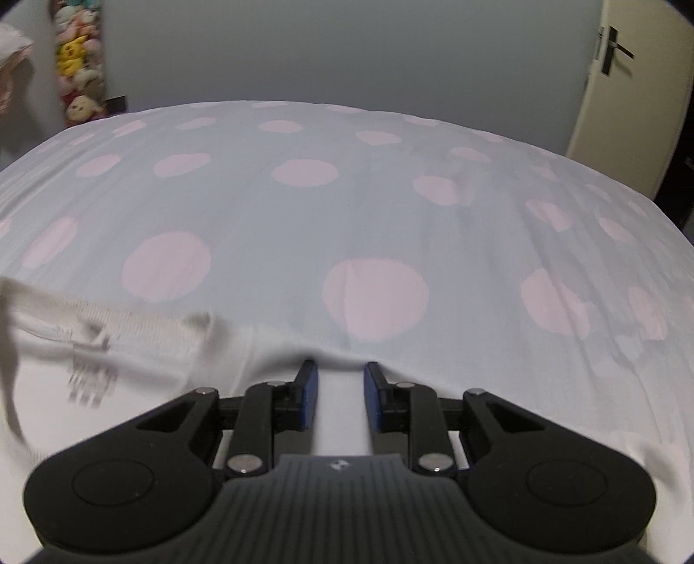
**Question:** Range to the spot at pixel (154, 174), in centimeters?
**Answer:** I'd say 29.0 cm.

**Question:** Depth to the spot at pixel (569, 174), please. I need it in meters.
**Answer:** Roughly 0.447 m.

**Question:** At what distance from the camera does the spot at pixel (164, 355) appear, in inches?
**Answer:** I'd say 5.1 in.

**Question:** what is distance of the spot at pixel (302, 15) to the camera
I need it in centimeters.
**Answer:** It's about 90.6 cm away.

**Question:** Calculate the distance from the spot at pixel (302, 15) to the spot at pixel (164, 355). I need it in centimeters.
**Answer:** Approximately 134.5 cm.

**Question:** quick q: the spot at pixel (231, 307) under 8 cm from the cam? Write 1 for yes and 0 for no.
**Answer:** 0

